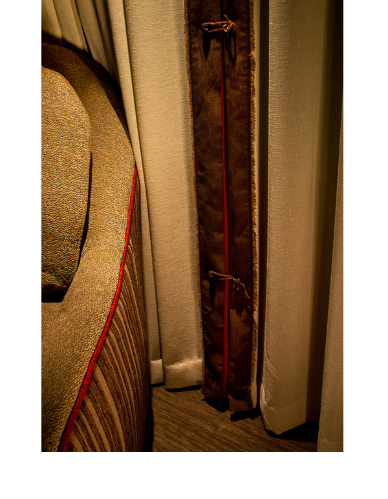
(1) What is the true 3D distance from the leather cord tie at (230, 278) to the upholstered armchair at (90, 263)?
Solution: 0.260 m
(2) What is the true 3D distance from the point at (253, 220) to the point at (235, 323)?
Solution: 0.191 m
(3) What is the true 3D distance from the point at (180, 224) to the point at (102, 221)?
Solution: 0.190 m
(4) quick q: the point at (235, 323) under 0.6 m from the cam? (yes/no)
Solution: no
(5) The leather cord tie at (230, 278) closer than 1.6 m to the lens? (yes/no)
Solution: yes
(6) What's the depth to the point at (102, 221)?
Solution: 0.672 m
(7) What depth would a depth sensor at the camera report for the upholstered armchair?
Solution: 0.628 m
